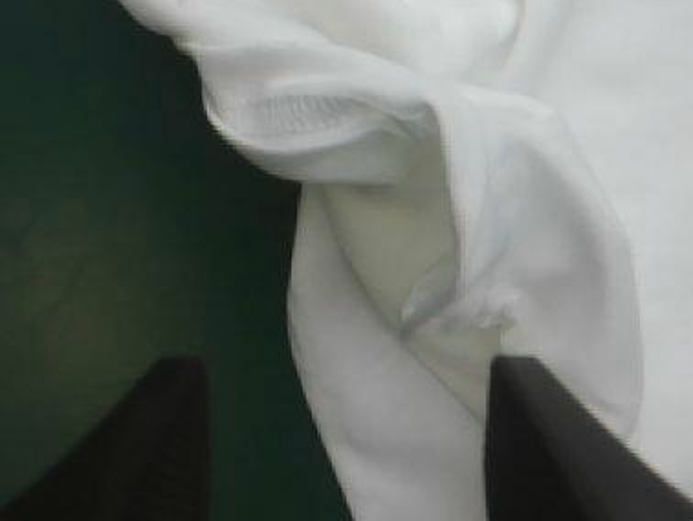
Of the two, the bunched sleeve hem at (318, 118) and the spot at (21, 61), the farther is the spot at (21, 61).
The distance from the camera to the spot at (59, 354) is 222 mm.
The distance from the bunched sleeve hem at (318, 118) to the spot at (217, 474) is 109 mm.
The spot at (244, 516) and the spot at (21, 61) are 121 mm apart.
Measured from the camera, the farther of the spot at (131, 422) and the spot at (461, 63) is the spot at (461, 63).
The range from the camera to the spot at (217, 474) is 226 mm.
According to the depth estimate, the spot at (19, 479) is 231 mm from the camera.
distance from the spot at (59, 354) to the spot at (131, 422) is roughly 132 mm
